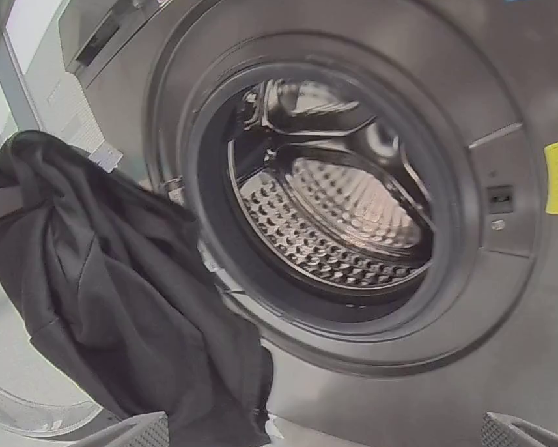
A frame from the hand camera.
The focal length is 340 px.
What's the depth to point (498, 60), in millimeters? About 177 millimeters.
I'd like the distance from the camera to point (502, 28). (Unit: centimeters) Maybe 16.6 centimeters.
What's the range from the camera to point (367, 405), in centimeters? About 44.1 centimeters from the camera.
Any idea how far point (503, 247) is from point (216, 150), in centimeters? Somewhere around 33.3 centimeters.
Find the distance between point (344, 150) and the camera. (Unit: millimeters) Roughly 607 millimeters.
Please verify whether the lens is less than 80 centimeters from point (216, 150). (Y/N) Y
